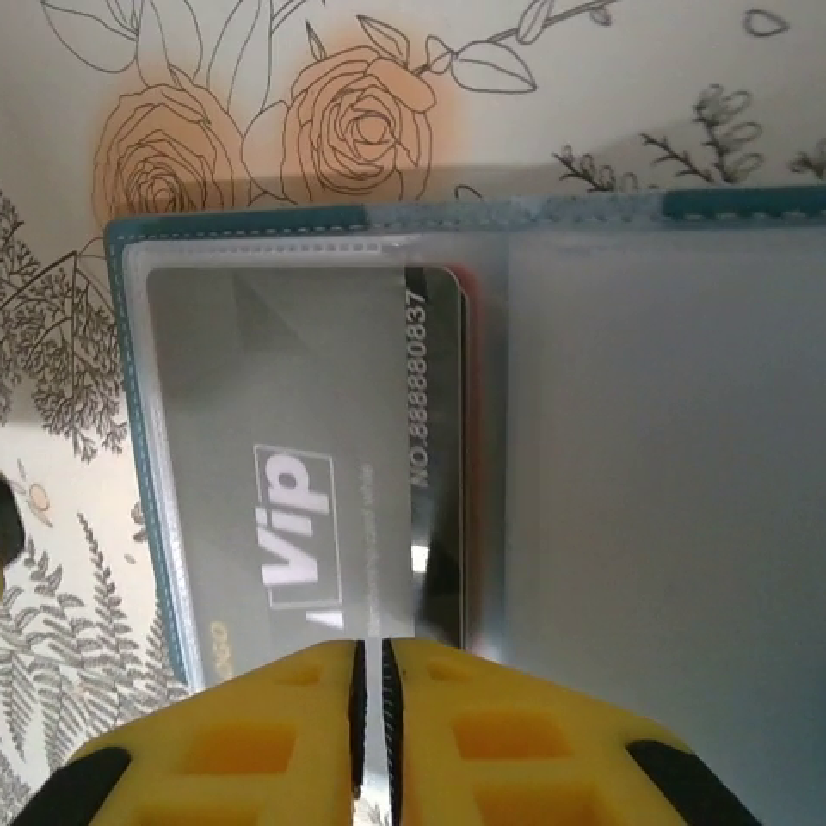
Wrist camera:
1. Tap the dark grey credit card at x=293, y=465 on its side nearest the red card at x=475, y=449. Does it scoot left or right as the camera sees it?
Left.
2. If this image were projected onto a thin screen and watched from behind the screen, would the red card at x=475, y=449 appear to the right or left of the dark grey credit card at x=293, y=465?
Left.
